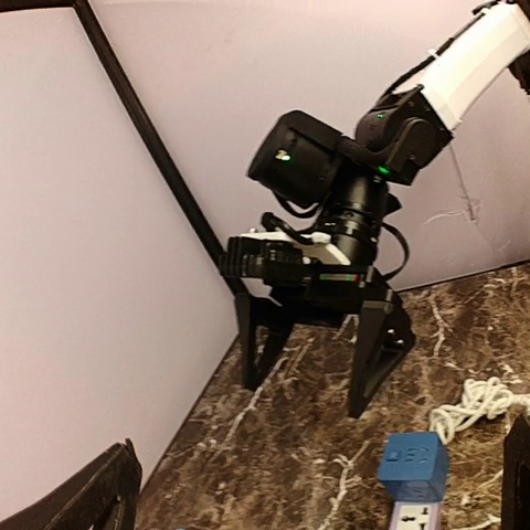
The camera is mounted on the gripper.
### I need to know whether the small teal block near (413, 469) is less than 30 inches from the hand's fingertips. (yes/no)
yes

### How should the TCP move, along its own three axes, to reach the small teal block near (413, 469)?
right: 4.8 inches / down: 9.0 inches / forward: 6.0 inches

